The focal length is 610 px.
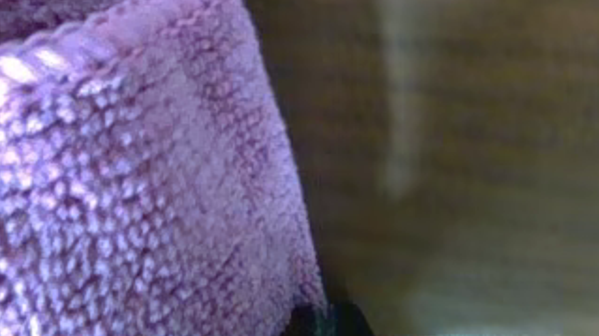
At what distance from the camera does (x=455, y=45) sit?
0.244ft

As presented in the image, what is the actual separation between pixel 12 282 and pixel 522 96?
6.3cm

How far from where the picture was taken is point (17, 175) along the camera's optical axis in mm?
63

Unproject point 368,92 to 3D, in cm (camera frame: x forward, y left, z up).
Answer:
(8.0, -0.9, 1.0)

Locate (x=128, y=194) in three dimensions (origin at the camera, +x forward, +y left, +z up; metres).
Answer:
(0.068, 0.019, -0.003)

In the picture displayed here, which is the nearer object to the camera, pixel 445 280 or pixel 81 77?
pixel 81 77

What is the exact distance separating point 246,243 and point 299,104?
20mm

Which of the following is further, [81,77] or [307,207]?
[307,207]

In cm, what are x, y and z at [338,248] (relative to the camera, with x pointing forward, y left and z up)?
(9.2, -0.6, -1.2)

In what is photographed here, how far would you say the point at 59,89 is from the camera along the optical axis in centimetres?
6.1

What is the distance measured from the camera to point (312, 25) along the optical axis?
0.078 m

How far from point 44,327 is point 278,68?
0.138ft

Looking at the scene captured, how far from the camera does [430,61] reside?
7.6cm

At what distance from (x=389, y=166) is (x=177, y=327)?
1.36 inches

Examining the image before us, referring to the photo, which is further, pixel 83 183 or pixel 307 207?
pixel 307 207

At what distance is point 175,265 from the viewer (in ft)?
0.241

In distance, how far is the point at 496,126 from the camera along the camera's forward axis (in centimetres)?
7.8

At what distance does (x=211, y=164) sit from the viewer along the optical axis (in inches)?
2.93

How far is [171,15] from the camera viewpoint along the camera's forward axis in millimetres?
68
